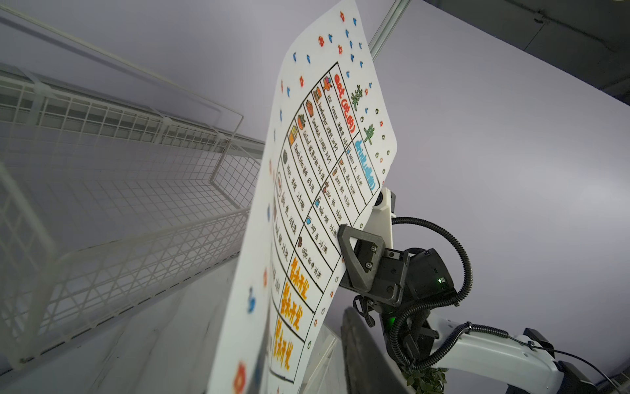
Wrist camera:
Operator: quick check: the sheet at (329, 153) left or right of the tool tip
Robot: Right
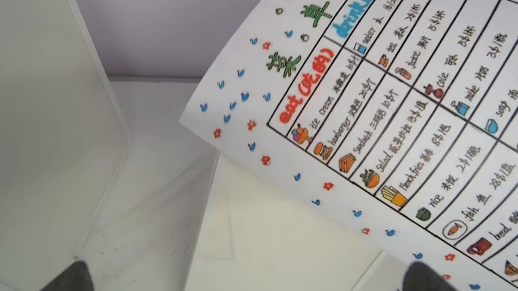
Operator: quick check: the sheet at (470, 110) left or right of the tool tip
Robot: Right
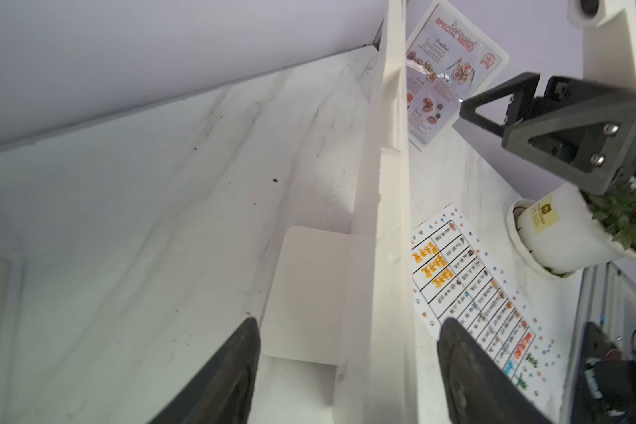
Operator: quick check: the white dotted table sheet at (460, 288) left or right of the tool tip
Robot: Right
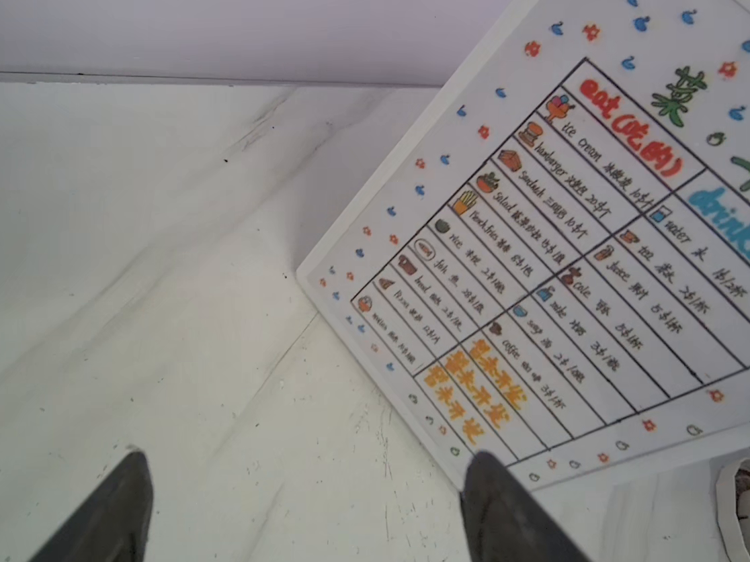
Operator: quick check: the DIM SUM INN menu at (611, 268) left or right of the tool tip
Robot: Right
